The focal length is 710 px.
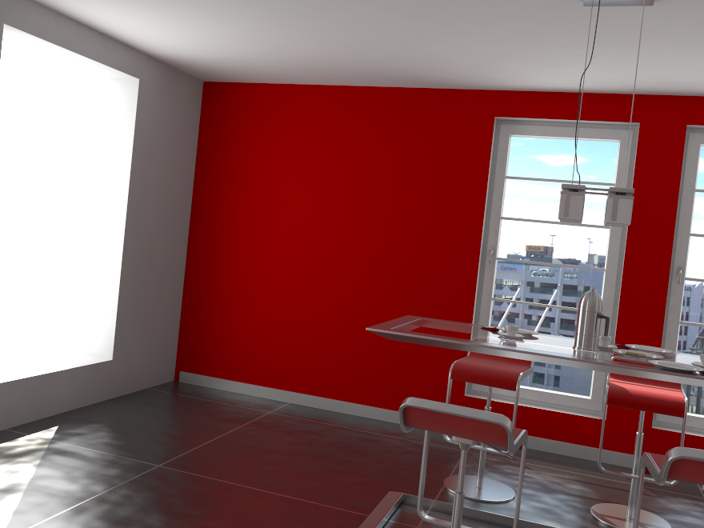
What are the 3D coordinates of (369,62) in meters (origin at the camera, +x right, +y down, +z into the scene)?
(0.12, -1.38, 4.83)

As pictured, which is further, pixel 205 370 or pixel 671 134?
pixel 205 370

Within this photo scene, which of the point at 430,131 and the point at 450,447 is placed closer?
the point at 450,447

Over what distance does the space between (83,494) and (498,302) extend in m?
3.23

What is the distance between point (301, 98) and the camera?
5.78 metres

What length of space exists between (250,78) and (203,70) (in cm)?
38

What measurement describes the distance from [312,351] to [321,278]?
60 cm

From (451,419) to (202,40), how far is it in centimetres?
329

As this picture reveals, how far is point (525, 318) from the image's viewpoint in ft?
17.6

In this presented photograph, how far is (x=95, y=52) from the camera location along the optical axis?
472cm

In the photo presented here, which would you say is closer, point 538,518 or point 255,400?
point 538,518

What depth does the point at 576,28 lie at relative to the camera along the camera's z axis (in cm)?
370

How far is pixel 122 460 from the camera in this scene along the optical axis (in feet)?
13.2

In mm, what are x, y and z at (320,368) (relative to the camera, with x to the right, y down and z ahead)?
(-256, 842, 5734)

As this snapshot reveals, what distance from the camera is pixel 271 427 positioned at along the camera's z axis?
5.03 metres

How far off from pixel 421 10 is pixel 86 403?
11.6ft

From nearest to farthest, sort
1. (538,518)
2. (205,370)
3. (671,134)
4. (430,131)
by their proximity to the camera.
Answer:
1. (538,518)
2. (671,134)
3. (430,131)
4. (205,370)

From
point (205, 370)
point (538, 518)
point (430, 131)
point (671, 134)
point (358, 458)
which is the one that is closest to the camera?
point (538, 518)

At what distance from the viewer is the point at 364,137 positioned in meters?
5.61

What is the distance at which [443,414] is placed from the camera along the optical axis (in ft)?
8.17

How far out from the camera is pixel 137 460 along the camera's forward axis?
4050 millimetres

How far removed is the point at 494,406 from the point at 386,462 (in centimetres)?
118

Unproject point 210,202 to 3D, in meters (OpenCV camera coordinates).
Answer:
(-1.21, -0.52, 6.04)
